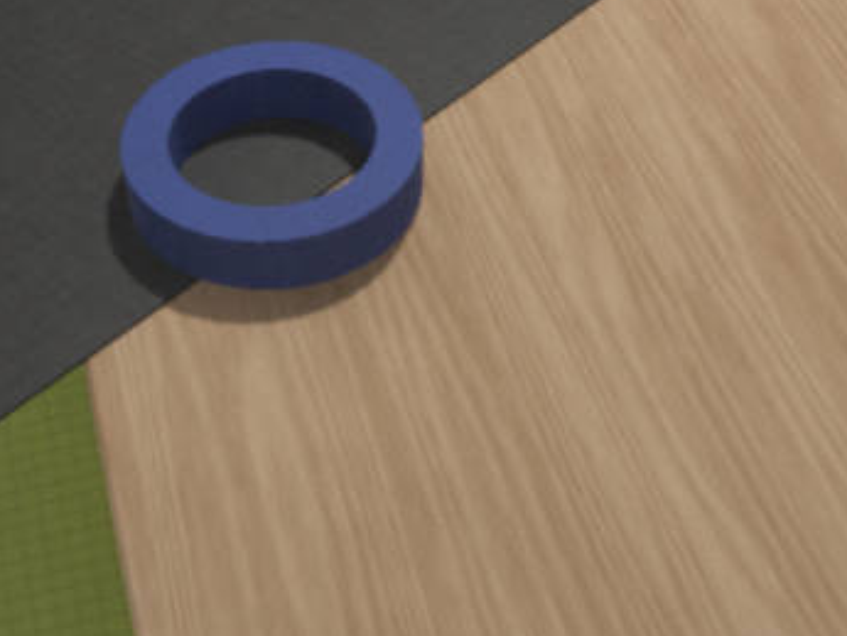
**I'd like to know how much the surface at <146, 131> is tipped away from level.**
about 0 degrees

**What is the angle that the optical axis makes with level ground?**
about 48 degrees

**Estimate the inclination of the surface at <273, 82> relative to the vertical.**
about 1 degree

